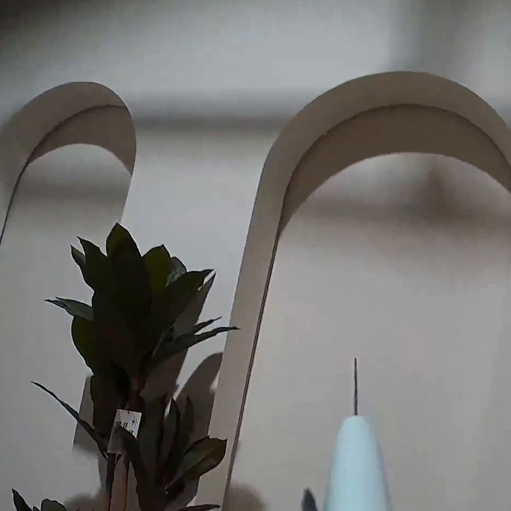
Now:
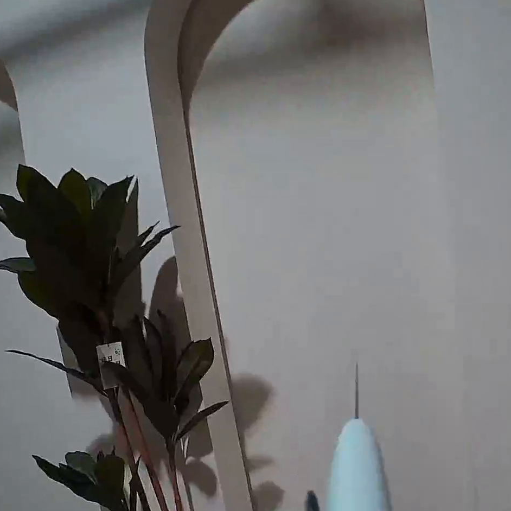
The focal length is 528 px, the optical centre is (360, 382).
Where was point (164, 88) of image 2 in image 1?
[268, 205]
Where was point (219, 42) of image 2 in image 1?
[330, 182]
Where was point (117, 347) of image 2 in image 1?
[136, 417]
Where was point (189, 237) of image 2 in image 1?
[241, 341]
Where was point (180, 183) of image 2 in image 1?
[252, 292]
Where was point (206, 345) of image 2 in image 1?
[219, 445]
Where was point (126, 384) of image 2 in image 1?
[129, 455]
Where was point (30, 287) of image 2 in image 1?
[80, 333]
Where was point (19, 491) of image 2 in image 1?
out of view
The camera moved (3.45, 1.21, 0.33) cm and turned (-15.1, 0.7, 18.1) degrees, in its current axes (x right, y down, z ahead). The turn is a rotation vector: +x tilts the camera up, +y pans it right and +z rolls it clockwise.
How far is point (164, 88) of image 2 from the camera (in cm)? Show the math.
Same point in image 1: (268, 205)
Lens distortion: too large to triangulate
Estimated depth ≈ 150.1 cm
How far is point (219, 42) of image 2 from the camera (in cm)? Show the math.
Same point in image 1: (330, 182)
Lens distortion: too large to triangulate
Estimated depth ≈ 154.8 cm
